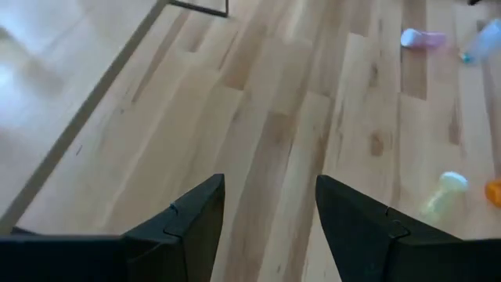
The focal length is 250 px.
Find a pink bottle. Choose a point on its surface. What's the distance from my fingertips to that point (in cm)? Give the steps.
Where the fingertips would meet: pixel (275, 187), depth: about 11.0 cm
Pink bottle: pixel (416, 38), depth: about 40.2 cm
Forward = object depth - fingertip depth = 40.2 - 11.0 = 29.2 cm
Right of the fingertips: about 25.3 cm
Down from the fingertips: about -18.6 cm
Total distance = sqrt(forward^2 + right^2 + down^2) = sqrt(29.2^2 + 25.3^2 + (-18.6)^2) = 42.9 cm
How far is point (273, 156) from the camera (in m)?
0.321
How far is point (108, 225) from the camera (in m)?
0.275
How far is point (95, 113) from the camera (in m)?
0.333
